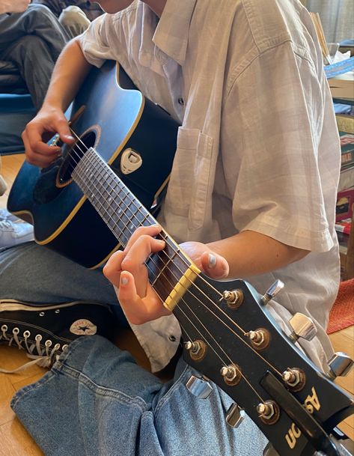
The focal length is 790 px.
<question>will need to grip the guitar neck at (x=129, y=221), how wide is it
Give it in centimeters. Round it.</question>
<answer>About 5cm.</answer>
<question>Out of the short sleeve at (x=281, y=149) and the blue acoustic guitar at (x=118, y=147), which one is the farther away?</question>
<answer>The blue acoustic guitar, by depth.</answer>
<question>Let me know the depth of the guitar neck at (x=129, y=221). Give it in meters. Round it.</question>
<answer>Estimated at 1.03m.</answer>
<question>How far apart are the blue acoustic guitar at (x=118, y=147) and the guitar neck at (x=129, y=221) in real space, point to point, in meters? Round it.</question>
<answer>Around 0.22m.</answer>
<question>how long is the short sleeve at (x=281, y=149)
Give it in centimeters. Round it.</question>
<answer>I'd put the short sleeve at (x=281, y=149) at 25cm.</answer>
